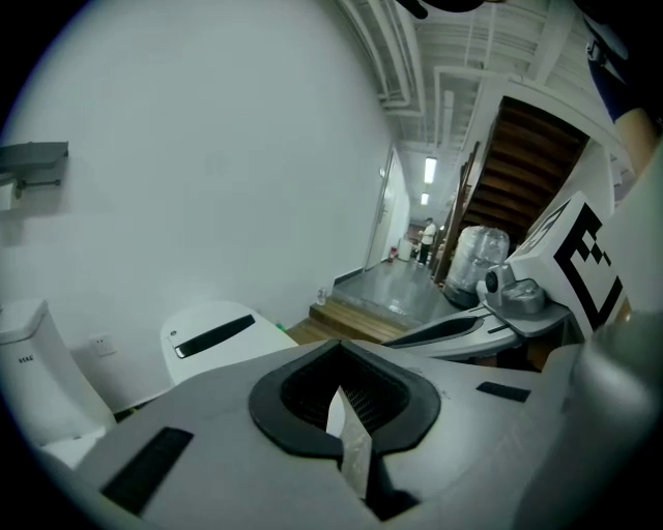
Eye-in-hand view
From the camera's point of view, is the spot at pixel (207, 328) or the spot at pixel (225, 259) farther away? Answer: The spot at pixel (225, 259)
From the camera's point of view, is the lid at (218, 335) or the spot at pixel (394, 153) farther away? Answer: The spot at pixel (394, 153)
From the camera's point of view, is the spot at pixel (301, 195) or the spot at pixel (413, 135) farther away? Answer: The spot at pixel (413, 135)
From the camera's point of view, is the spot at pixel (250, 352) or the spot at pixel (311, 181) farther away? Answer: The spot at pixel (311, 181)
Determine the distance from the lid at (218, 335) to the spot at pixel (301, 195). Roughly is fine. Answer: 82 cm
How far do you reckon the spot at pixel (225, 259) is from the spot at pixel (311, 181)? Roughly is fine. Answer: 67 cm
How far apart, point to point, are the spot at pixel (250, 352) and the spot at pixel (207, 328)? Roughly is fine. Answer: 16 cm
